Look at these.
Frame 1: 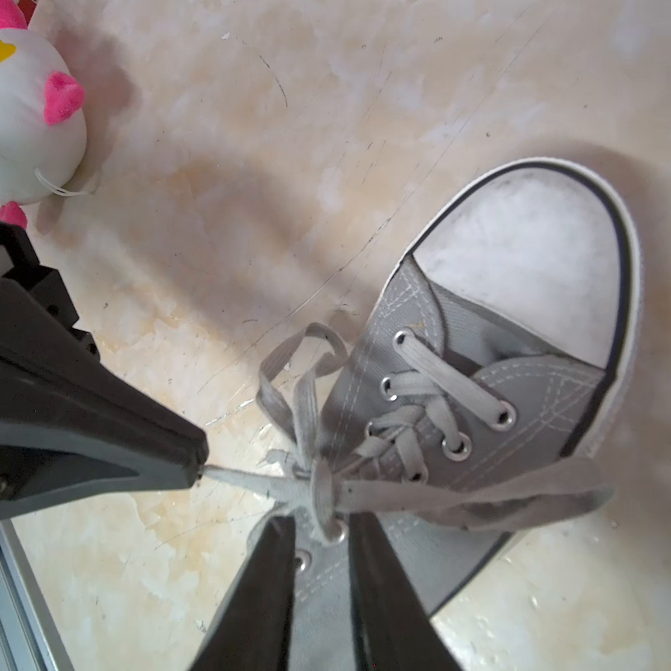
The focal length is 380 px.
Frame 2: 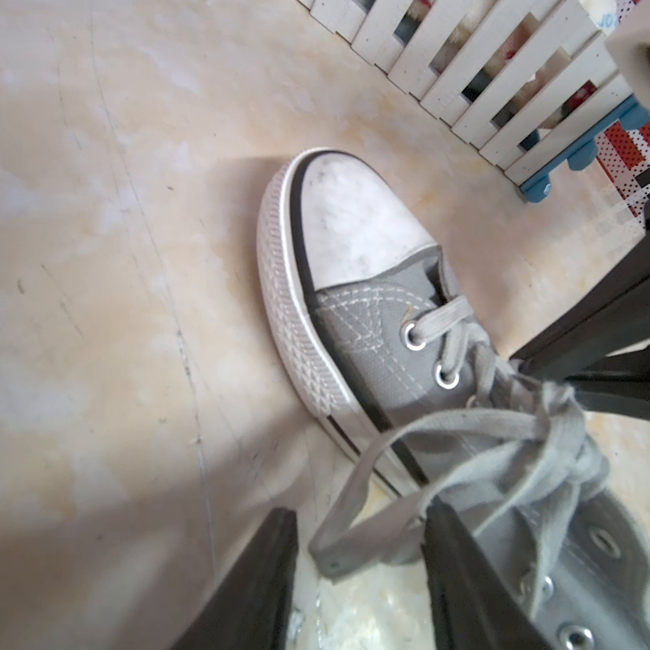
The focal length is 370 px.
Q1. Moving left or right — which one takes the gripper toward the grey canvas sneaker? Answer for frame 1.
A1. right

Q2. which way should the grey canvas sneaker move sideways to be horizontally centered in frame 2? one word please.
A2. left

